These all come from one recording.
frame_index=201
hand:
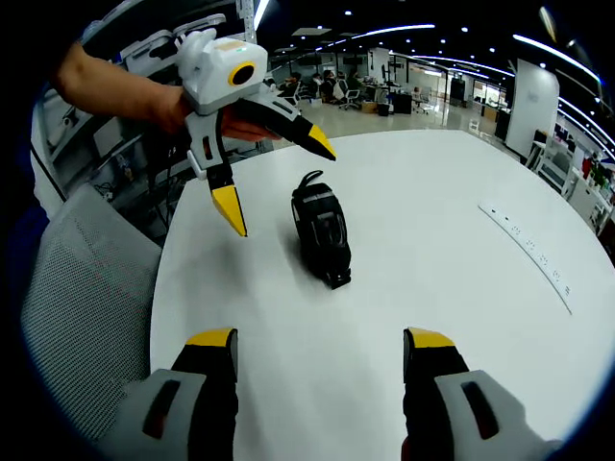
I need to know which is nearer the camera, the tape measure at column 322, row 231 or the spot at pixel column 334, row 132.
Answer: the tape measure at column 322, row 231
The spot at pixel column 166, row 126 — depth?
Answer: 15.6 cm
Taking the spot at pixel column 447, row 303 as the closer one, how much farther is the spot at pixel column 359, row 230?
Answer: 9.4 cm
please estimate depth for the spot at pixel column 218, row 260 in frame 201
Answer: 26.4 cm
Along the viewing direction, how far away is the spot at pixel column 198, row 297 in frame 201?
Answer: 22.1 cm
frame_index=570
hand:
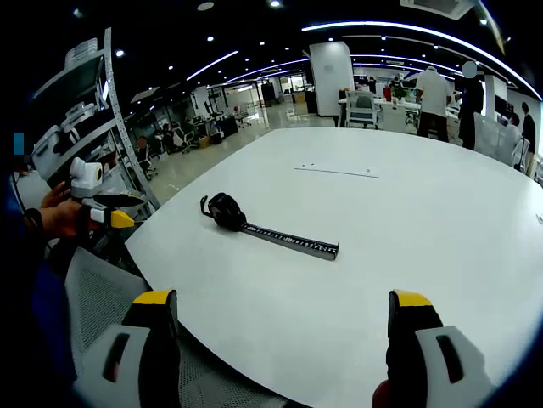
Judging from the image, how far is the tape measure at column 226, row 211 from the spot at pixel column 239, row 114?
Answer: 611.1 cm
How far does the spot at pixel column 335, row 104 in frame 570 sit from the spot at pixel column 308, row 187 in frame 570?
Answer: 523.4 cm
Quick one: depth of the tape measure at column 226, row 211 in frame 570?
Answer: 40.0 cm
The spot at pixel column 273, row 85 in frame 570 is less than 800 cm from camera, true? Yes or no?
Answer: yes
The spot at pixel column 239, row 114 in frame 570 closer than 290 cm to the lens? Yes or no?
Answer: no
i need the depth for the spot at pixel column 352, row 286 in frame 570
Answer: 26.1 cm
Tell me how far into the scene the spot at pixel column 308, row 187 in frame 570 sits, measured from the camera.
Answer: 52.1 cm
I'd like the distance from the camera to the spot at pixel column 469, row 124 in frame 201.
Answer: 344.9 cm
